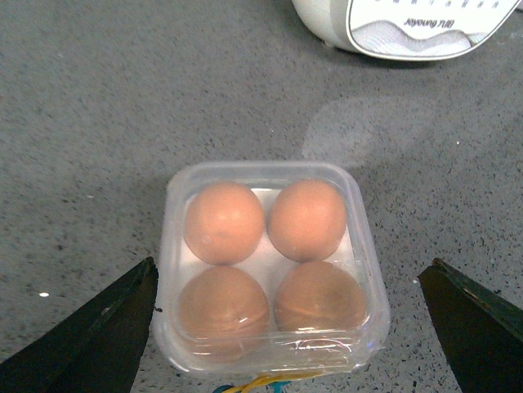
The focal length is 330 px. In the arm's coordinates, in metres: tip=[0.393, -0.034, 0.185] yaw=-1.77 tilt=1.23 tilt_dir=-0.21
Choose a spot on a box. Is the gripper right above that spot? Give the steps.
Box: at (329, 351)
Spot straight below the gripper: (275, 323)
Gap right in the picture: about 0.021 m
Gap up in the picture: about -0.012 m
Picture right, in the arm's axes = (cos(yaw), sin(yaw)) = (cos(-1.77), sin(-1.77)) = (-0.198, -0.980)
Picture up, in the arm's axes = (-sin(yaw), cos(yaw)) = (0.980, -0.198)
Move = gap right * picture right + gap up * picture up = 0.021 * (-0.198, -0.980) + (-0.012) * (0.980, -0.198) = (-0.016, -0.018) m
Target = tip + move = (0.393, -0.034) + (-0.016, -0.018) = (0.377, -0.052) m
Distance to move = sqrt((-0.016)^2 + (-0.018)^2) = 0.024 m
Lined up (within 0.02 m)? 0.024 >= 0.02, so no
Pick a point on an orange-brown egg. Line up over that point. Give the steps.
Orange-brown egg: at (224, 217)
Spot straight below the gripper: (275, 323)
Gap right in the picture: about -0.023 m
Gap up in the picture: about 0.040 m
Picture right, in the arm's axes = (cos(yaw), sin(yaw)) = (cos(-1.77), sin(-1.77)) = (-0.198, -0.980)
Picture up, in the arm's axes = (-sin(yaw), cos(yaw)) = (0.980, -0.198)
Move = gap right * picture right + gap up * picture up = -0.023 * (-0.198, -0.980) + 0.040 * (0.980, -0.198) = (0.044, 0.015) m
Target = tip + move = (0.393, -0.034) + (0.044, 0.015) = (0.437, -0.019) m
Distance to move = sqrt(0.044^2 + 0.015^2) = 0.046 m
Lined up already (within 0.02 m)? 0.046 >= 0.02, so no
